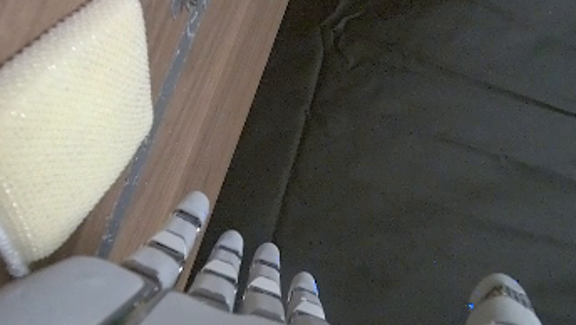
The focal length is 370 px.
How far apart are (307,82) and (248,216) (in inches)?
7.65

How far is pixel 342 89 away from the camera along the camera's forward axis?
547 mm

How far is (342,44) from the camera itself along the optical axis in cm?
56.3

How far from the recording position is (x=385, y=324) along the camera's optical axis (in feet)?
1.583

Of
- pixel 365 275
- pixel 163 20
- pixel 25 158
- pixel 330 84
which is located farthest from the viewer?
pixel 330 84

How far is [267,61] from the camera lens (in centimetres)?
55.7

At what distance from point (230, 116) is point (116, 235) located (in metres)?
0.228

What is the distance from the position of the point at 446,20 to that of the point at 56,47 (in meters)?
0.550

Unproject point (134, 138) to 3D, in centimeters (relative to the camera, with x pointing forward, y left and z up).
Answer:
(20.5, 8.1, 1.1)

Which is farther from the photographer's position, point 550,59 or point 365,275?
point 550,59

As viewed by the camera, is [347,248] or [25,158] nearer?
[25,158]

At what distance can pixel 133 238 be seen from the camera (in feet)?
0.922

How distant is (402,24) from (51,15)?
506 millimetres

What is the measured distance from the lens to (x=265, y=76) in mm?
552

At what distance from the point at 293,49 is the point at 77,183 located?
435mm

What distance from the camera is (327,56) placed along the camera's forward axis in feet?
1.834

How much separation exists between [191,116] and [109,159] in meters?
0.149

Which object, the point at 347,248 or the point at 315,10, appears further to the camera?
the point at 315,10

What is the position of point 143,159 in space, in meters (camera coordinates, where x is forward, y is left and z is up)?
(0.265, 0.100, 0.000)

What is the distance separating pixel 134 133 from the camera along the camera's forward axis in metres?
0.204

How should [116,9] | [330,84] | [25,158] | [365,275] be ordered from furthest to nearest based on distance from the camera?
1. [330,84]
2. [365,275]
3. [116,9]
4. [25,158]

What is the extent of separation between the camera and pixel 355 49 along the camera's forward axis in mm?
561

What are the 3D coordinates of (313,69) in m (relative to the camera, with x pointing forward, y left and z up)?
(0.554, -0.038, 0.118)
